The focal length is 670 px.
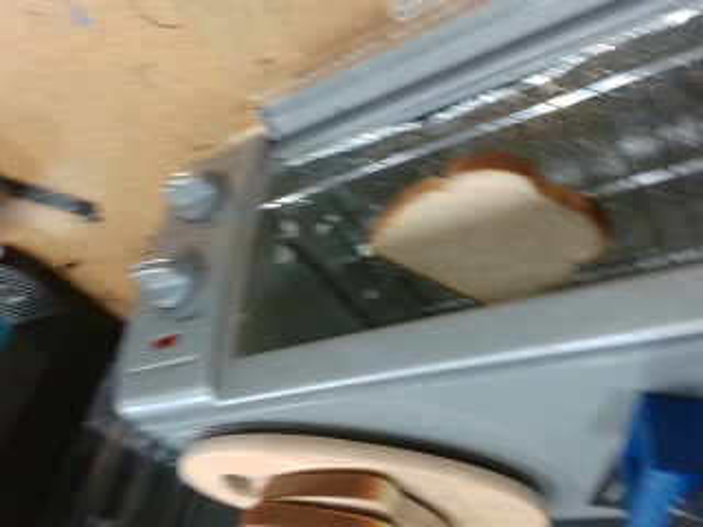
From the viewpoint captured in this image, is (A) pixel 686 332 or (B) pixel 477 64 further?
(B) pixel 477 64

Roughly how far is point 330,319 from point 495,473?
0.15m

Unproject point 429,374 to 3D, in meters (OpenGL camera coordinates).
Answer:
(0.029, -0.050, -0.293)

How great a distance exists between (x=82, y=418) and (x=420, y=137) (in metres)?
0.62

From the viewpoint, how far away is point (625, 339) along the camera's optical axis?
0.25m

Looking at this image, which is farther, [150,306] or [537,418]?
[150,306]

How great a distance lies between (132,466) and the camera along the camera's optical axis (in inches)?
30.64

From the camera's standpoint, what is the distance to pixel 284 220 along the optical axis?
0.43 metres

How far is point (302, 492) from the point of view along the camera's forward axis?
0.34 metres

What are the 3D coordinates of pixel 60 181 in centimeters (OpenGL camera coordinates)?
(-28.4, 7.5, -63.7)

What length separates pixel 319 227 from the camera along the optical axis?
444mm

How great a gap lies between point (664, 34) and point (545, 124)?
0.08 meters

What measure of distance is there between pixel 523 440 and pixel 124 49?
0.39 m

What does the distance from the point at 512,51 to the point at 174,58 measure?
26.1cm

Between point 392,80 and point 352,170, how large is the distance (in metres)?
0.06

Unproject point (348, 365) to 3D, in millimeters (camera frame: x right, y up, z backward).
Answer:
(-6, -49, -315)

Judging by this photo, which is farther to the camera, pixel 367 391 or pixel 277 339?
pixel 277 339

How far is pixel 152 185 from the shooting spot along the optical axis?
617 mm

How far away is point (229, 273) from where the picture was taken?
388 mm

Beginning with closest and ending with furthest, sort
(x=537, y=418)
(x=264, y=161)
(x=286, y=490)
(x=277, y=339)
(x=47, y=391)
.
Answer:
(x=537, y=418) < (x=286, y=490) < (x=277, y=339) < (x=264, y=161) < (x=47, y=391)

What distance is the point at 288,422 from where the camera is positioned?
352 mm

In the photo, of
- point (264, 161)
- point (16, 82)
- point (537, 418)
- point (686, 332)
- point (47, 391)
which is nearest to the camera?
point (686, 332)

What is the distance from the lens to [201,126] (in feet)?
1.79
